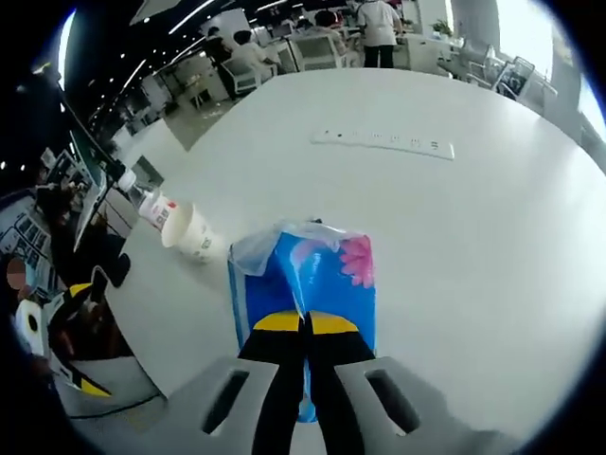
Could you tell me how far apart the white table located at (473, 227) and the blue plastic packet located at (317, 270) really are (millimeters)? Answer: The segment joining the white table located at (473, 227) and the blue plastic packet located at (317, 270) has a length of 257 mm.
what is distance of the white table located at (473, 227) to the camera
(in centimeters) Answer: The white table located at (473, 227) is at a depth of 21.3 cm.
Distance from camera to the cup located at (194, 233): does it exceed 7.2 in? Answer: yes
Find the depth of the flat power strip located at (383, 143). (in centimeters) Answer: The range from the camera to the flat power strip located at (383, 143) is 34.3 cm.
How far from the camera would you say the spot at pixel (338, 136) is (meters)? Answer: The camera is separated from the spot at pixel (338, 136) by 0.387 m.
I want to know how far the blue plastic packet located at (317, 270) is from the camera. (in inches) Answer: The depth of the blue plastic packet located at (317, 270) is 4.2 in.
